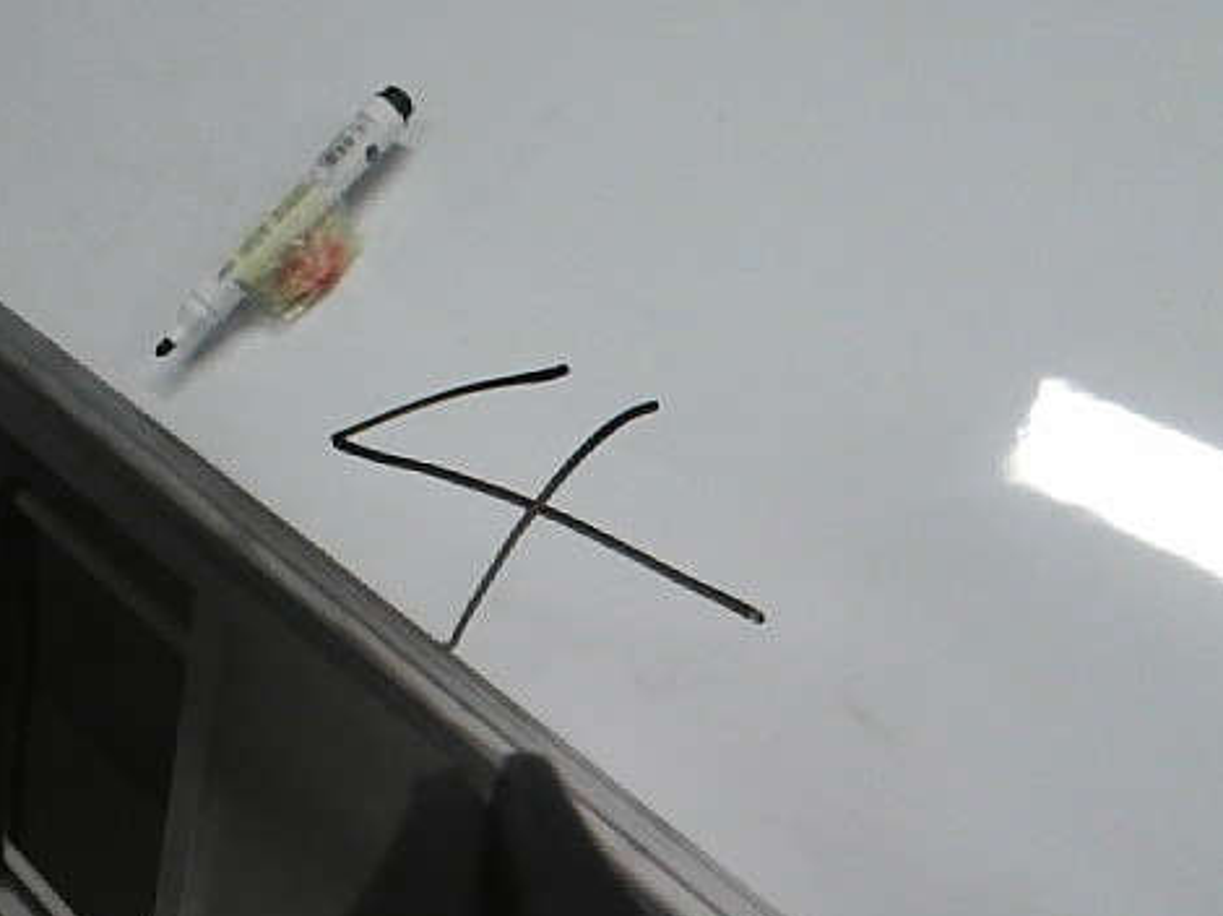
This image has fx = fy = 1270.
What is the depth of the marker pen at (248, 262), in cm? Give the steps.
True size: about 13.5 cm
Edge pixels: (162, 355), (408, 94)
Apparent size = sqrt((408 - 162)^2 + (355 - 94)^2) = 359 px
Depth = focal length * true size / apparent size = 1270 * 13.5 / 359 = 47.8 cm
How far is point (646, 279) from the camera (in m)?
0.44
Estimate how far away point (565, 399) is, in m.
0.43
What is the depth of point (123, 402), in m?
0.48
